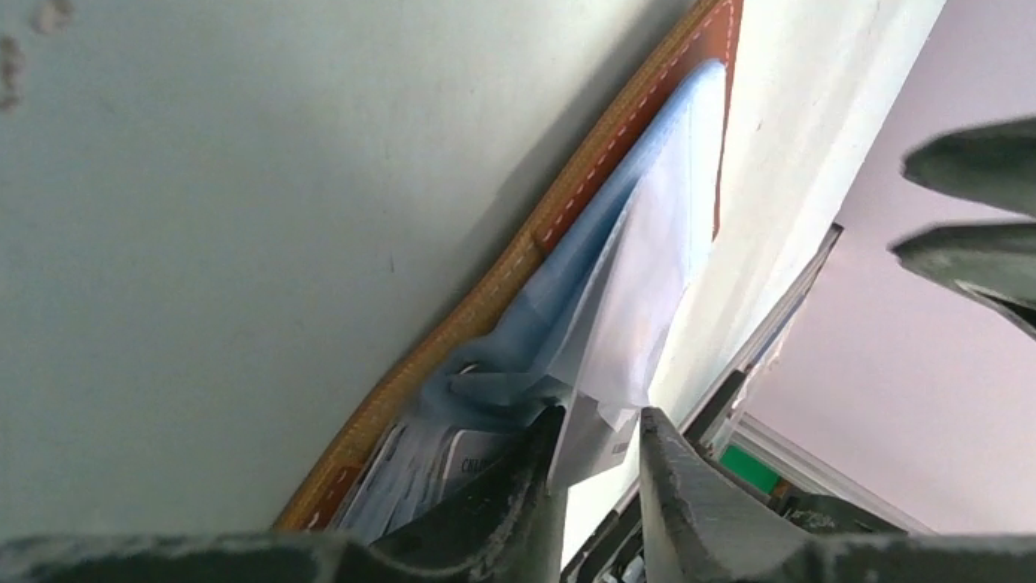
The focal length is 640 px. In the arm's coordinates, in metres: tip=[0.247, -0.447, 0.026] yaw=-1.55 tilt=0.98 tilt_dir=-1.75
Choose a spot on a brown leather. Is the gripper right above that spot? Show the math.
Brown leather: pixel (702, 39)
Where the gripper would land: (549, 384)
Error right in the picture ≈ 0.043 m
Error up in the picture ≈ 0.069 m
Picture right, in the arm's axes = (cos(yaw), sin(yaw)) = (cos(-1.55), sin(-1.55)) = (0.021, -1.000)
Picture up, in the arm's axes = (-sin(yaw), cos(yaw)) = (1.000, 0.021)
Move = error right × picture right + error up × picture up = 0.043 × (0.021, -1.000) + 0.069 × (1.000, 0.021) = (0.070, -0.042) m
New position = tip + move = (0.247, -0.447) + (0.070, -0.042) = (0.317, -0.489) m
Distance to move = √(0.070² + (-0.042)²) = 0.082 m
Lined up (within 0.02 m)? 0.082 ≥ 0.02, so no
